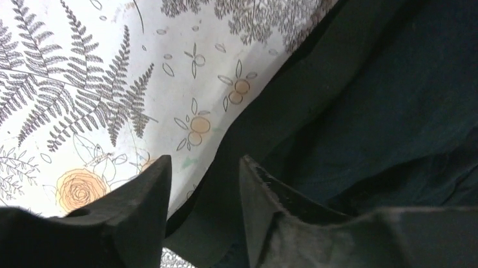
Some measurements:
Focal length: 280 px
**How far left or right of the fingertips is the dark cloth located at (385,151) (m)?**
right: 0.096

